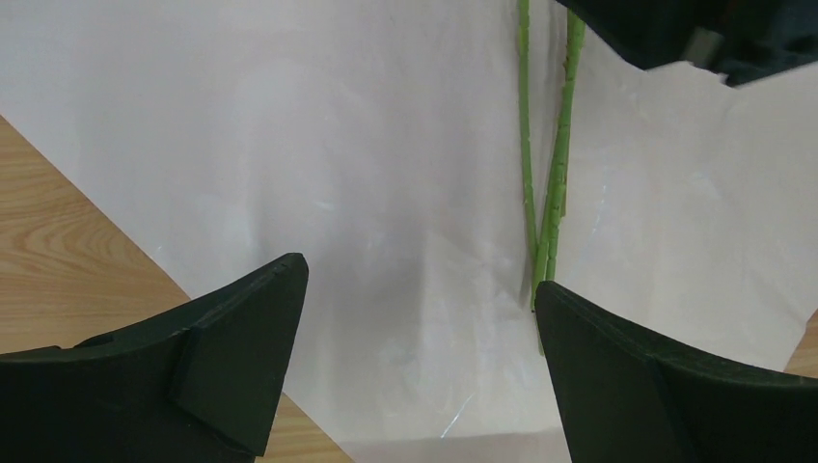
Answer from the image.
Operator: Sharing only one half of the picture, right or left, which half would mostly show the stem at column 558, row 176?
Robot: Right
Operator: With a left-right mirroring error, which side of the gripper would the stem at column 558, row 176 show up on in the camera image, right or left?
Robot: Left
